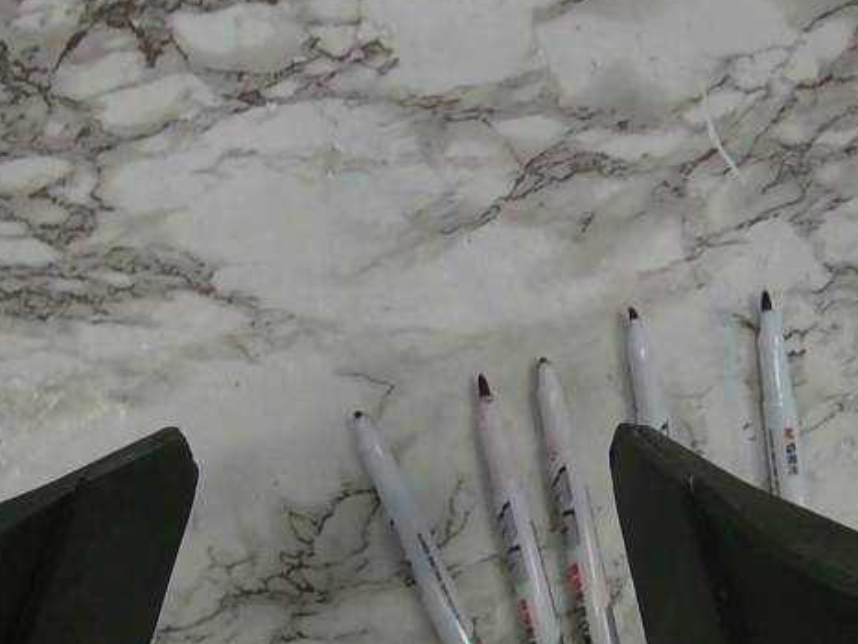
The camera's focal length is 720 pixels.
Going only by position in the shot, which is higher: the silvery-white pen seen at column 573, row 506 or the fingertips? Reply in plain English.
In the shot, the fingertips appear higher than the silvery-white pen seen at column 573, row 506.

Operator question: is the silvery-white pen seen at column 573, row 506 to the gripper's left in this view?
No

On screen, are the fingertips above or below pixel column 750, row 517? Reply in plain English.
The fingertips appear above pixel column 750, row 517 in the picture.

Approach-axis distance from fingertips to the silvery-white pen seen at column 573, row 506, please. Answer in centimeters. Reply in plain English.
In the pointing direction, the distance still to close between the jaws and the silvery-white pen seen at column 573, row 506 is 2.3 centimeters.

